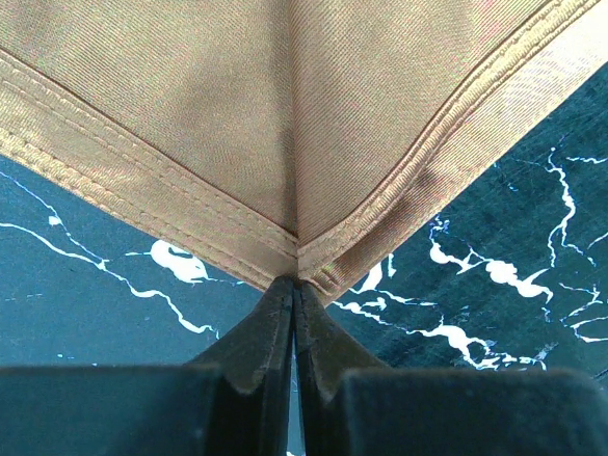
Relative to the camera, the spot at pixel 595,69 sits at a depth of 11.6 centimeters.
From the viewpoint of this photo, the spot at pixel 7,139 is 10.9 centimeters away.
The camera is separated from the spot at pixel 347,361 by 8.1 centimeters.
